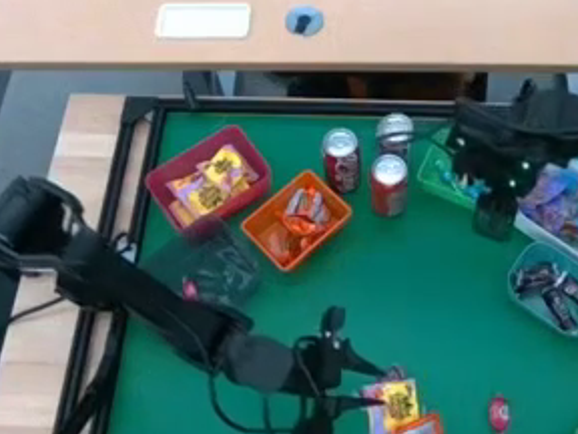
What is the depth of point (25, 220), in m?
0.679
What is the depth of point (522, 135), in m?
0.741
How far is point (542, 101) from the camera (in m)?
0.731
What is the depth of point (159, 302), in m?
0.740
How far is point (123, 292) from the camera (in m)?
0.709
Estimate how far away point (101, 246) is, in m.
0.686
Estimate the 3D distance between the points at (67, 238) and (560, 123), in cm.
60.5
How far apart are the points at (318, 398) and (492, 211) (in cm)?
33.7
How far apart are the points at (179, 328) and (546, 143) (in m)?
0.477
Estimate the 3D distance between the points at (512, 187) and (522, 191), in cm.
2.3
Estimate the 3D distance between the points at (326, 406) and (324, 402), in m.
0.007
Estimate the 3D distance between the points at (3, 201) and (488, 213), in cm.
58.0
